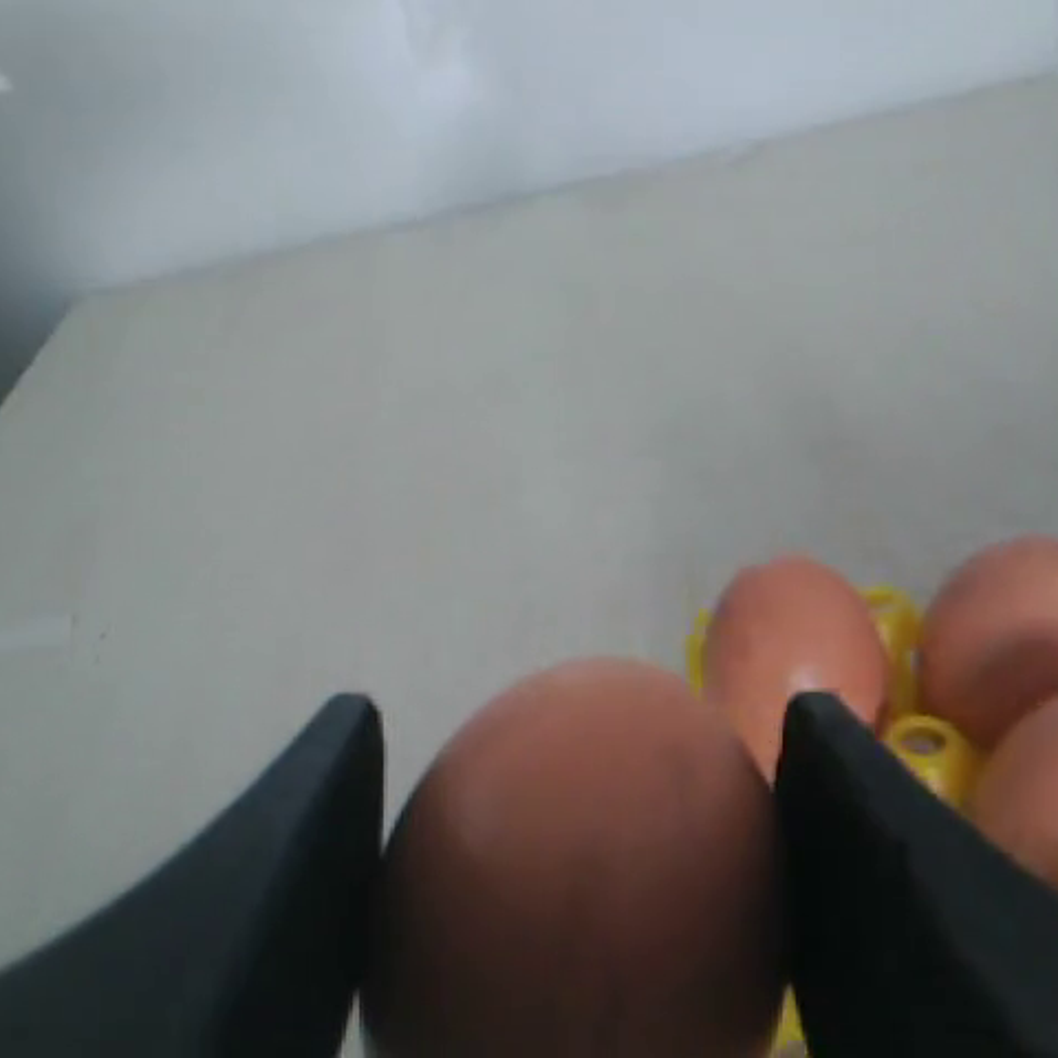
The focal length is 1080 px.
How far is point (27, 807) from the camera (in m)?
0.320
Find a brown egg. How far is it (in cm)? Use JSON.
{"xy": [580, 887], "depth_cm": 9.3}
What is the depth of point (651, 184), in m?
0.750
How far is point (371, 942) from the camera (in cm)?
10.3
